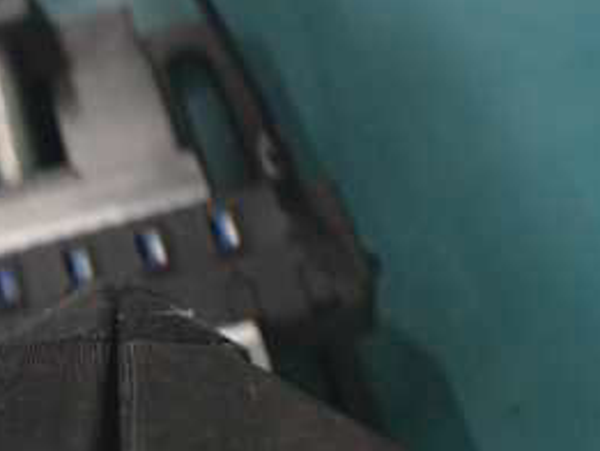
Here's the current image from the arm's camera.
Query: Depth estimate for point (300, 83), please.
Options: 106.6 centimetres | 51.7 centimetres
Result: 51.7 centimetres
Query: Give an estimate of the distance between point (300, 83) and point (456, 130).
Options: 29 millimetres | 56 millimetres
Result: 56 millimetres
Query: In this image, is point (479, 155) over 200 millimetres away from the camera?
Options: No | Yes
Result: Yes
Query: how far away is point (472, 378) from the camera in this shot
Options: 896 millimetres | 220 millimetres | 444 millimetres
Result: 444 millimetres
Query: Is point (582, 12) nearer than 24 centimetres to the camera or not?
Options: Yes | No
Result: No
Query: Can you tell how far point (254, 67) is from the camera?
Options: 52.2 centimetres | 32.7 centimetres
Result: 52.2 centimetres
